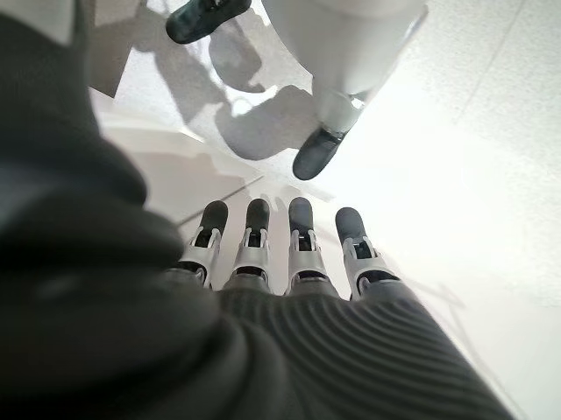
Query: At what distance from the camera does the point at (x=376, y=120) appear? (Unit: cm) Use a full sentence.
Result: The estimated depth of the point at (x=376, y=120) from the camera is 52.6cm.
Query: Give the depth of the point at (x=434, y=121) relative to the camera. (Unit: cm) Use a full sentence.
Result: The camera depth at the point at (x=434, y=121) is 51.2cm.
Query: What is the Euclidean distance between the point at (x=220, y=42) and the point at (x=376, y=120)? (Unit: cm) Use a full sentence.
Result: The vector from the point at (x=220, y=42) to the point at (x=376, y=120) has a length of 35.4cm.
